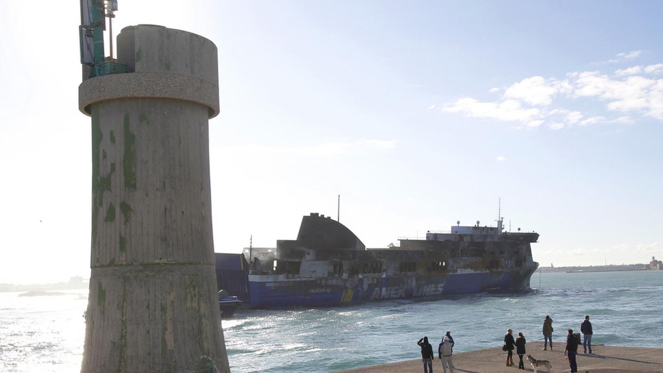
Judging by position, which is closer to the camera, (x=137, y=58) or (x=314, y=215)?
(x=137, y=58)

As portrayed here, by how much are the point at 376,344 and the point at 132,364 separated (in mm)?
29419

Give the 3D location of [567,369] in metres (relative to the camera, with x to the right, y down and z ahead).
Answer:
(6.03, 4.69, 16.23)

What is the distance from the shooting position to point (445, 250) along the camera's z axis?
67.6 meters

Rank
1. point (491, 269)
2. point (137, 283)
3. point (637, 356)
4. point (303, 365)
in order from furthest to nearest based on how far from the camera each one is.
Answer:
point (491, 269) → point (303, 365) → point (637, 356) → point (137, 283)

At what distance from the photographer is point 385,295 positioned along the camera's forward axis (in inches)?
2486

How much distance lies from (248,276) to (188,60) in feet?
163

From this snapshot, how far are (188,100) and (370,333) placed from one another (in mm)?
34146

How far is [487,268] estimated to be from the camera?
231 feet

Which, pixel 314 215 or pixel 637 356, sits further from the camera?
pixel 314 215

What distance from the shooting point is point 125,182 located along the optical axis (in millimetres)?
6145

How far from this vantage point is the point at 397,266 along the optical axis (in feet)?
211

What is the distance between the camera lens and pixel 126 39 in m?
6.67

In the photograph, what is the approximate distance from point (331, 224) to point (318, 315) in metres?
11.8

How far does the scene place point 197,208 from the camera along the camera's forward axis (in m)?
6.41

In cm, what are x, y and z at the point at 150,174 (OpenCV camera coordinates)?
(-175, -11, 615)

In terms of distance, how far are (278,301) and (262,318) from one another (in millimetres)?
6871

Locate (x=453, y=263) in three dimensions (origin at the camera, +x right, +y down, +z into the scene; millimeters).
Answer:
(13066, 8232, 67938)

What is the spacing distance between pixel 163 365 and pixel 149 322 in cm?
42

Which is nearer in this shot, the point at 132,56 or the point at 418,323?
the point at 132,56

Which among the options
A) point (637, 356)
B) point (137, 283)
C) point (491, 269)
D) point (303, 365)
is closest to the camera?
point (137, 283)

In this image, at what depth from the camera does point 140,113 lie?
6.23m

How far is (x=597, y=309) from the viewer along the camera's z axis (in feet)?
181
